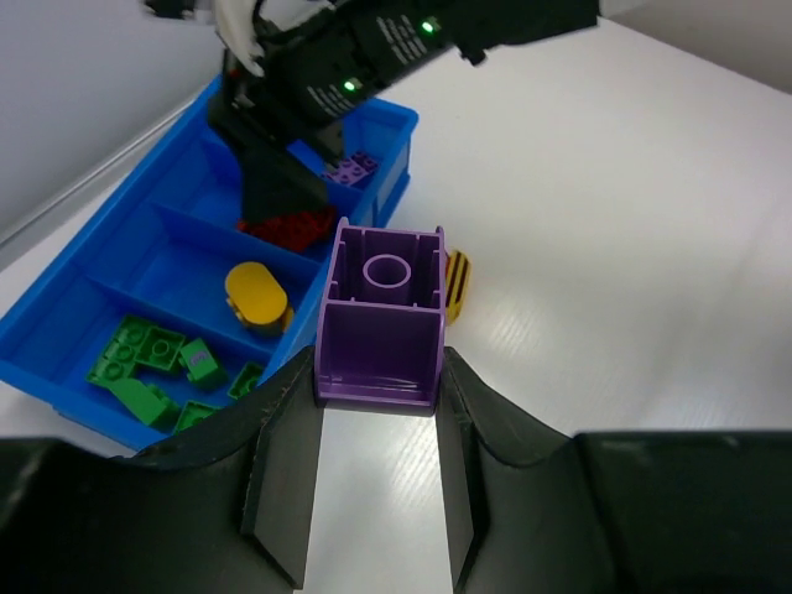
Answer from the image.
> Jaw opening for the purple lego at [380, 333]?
~1.2 inches
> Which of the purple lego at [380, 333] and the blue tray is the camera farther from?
The blue tray
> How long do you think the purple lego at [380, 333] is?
~2.0 inches
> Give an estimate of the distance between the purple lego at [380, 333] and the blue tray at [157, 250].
~15.7 inches
